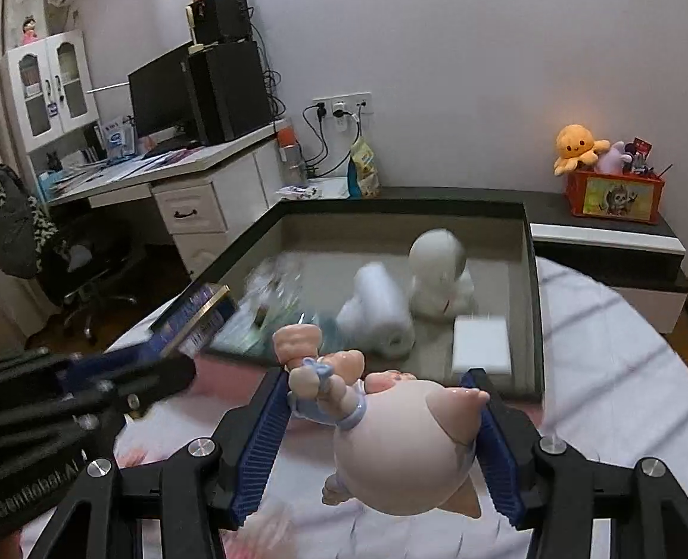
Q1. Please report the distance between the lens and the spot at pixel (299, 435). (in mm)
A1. approximately 224 mm

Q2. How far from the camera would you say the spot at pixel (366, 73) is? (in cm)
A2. approximately 119.8 cm

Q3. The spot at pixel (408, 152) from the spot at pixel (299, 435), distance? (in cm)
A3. approximately 127.2 cm

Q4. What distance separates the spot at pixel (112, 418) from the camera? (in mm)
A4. approximately 89 mm

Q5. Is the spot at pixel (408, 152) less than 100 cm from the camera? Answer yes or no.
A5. no

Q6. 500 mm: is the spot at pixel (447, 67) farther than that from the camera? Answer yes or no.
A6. yes

